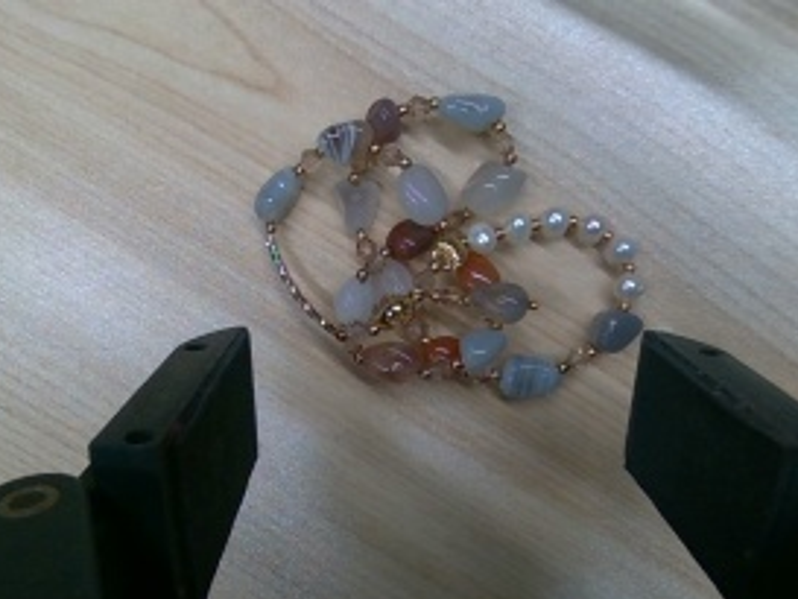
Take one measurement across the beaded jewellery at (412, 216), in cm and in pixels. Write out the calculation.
Physical span: about 6.0 cm
Edge pixels: (330, 127), (560, 377)
Apparent span = sqrt((560 - 330)^2 + (377 - 127)^2) = 340 px
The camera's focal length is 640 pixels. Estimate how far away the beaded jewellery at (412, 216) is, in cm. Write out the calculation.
Distance = focal length * physical span / apparent span = 640 * 6.0 / 340 = 11.3 cm
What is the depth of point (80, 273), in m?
0.126
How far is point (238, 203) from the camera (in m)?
0.123
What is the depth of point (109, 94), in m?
0.123
